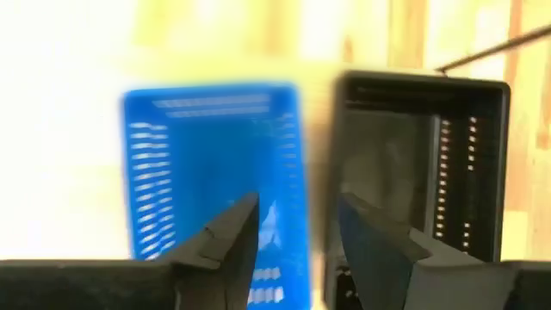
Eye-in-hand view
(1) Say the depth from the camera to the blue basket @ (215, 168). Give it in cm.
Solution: About 23.6 centimeters
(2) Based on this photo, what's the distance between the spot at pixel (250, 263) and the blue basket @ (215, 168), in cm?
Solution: About 16.1 centimeters
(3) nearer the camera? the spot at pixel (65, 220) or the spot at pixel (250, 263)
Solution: The spot at pixel (250, 263)
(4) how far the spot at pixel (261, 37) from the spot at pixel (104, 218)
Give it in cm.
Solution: About 22.4 centimeters
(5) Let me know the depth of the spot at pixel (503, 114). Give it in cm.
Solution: About 22.4 centimeters
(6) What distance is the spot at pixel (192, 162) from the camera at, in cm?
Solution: About 23.3 centimeters
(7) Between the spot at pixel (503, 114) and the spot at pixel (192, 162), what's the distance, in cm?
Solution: About 25.8 centimeters
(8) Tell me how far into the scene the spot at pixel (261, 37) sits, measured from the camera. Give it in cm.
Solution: About 27.1 centimeters
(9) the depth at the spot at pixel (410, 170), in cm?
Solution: About 26.5 centimeters
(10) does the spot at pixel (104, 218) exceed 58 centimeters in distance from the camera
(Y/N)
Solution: N
